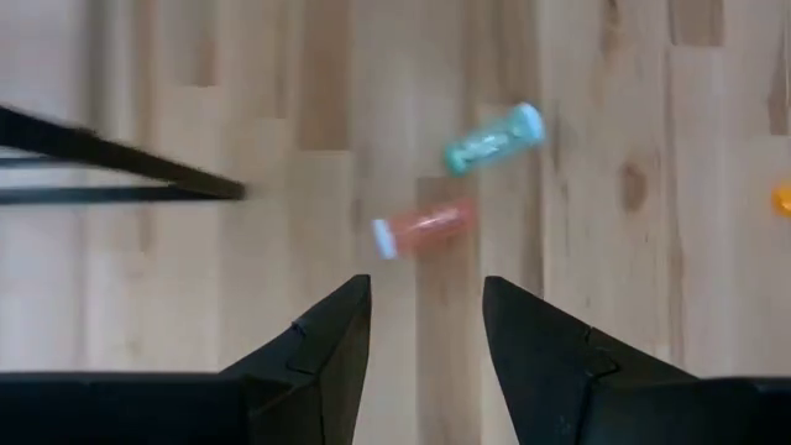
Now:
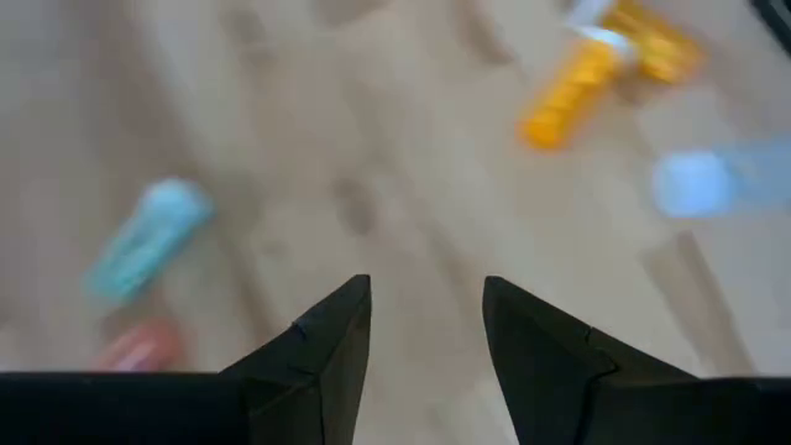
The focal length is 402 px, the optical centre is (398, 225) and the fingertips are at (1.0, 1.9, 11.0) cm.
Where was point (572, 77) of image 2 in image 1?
out of view
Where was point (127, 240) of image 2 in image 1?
[482, 131]
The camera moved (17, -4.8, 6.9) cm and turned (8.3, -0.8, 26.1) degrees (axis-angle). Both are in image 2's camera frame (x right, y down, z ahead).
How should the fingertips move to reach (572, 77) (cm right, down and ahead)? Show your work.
Match in image 1: out of view, so can't triangulate
Estimated depth ≈ 20.7 cm
Right of the camera ≈ 9.1 cm
Down from the camera ≈ -7.7 cm
From the fingertips = (right, down, depth) − fingertips = (9.1, -7.7, 20.7) − (1.0, 1.9, 11.0) = (8.1, -9.6, 9.7) cm
Is that point where the fingertips would close? no
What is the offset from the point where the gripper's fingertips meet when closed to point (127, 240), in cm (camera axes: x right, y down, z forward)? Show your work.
Match in image 1: (482, 131)
Lens distortion: small
Corrected for the turn = (482, 131) rotated by (-8.3, 0.8, -26.1) degrees = (449, 161)
Disparity in x = 449 − 127 = 322 px
Pixels from centre = 449 − 398 = 51 px
Depth = (focal length × move right − pixels from centre × move ahead) / disparity = (402 × 17 − 51 × 6.9) / 322 = (6834 − 351.9) / 322 = 6482.1 / 322 = 20.1 cm
Right of the camera ≈ -13.7 cm
Down from the camera ≈ 0.7 cm
From the fingertips = (right, down, depth) − fingertips = (-13.7, 0.7, 20.1) − (1.0, 1.9, 11.0) = (-14.7, -1.2, 9.1) cm
Is that point where the fingertips would close? no
